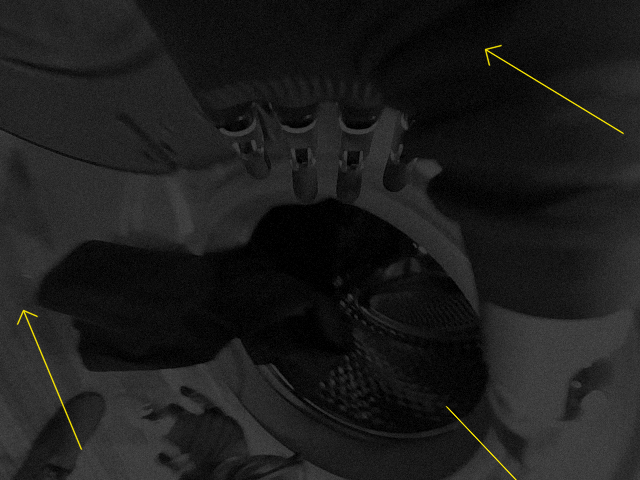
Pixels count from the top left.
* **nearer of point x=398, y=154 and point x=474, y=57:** Point x=474, y=57
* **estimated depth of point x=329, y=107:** 191 millimetres
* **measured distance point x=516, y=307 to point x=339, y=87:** 65 millimetres
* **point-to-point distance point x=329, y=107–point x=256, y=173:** 73 millimetres
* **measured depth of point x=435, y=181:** 71 millimetres
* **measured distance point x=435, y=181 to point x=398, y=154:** 66 millimetres
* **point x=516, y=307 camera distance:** 73 millimetres
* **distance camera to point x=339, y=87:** 70 millimetres
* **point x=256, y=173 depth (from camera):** 154 millimetres
